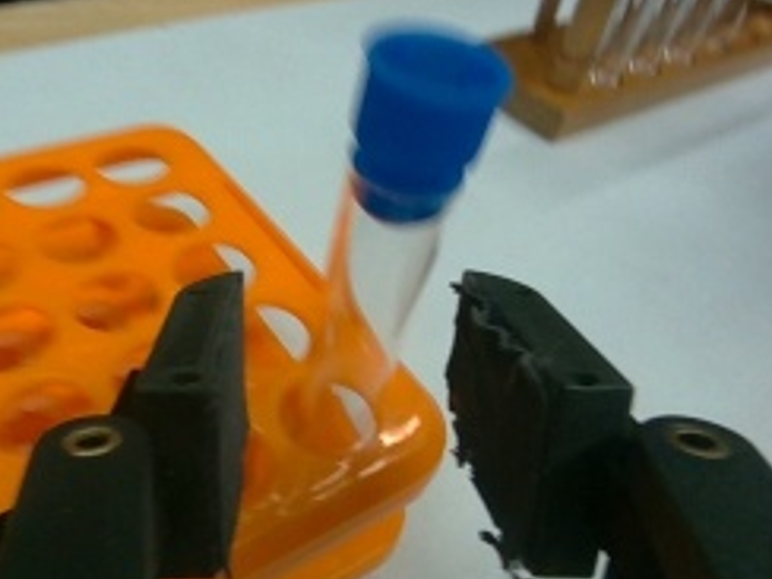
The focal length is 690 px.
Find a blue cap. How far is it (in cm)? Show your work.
Position in the image: (438, 77)
Opposite edges: (412, 218), (446, 31)
Apparent size = sqrt((446 - 412)**2 + (218 - 31)**2) = 190 px
Actual size ~ 2.2 cm
Depth = focal length * actual size / apparent size = 690 * 2.2 / 190 = 8.0 cm
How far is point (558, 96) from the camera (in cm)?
29.6
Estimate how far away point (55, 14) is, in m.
0.387
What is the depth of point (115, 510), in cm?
6.0
